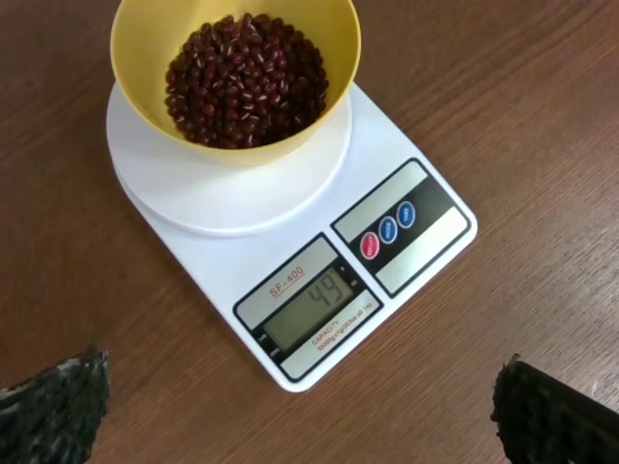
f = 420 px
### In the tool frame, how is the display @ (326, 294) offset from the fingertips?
The gripper should go 1.1cm to the right, 6.5cm down and 12.9cm forward.

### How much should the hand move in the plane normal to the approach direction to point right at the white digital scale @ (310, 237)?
It's 0.1cm to the right and 3.7cm down.

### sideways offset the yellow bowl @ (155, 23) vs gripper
Should be 8.1cm to the left.

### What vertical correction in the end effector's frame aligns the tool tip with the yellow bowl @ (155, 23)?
Move the gripper 7.5cm up.

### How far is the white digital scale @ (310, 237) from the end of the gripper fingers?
Something like 15.0cm.

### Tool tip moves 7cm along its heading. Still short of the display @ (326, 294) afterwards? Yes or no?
yes

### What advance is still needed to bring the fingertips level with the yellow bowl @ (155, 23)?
The yellow bowl @ (155, 23): 17.5cm.

